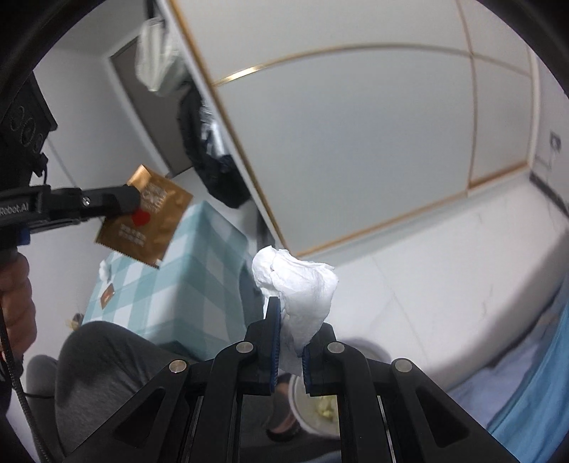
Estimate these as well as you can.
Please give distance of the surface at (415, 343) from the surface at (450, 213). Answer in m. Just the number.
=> 0.579
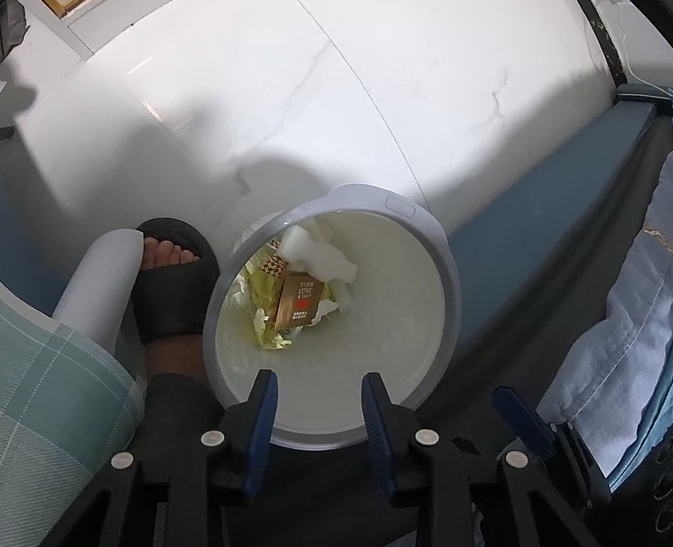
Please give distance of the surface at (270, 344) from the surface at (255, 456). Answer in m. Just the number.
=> 0.250
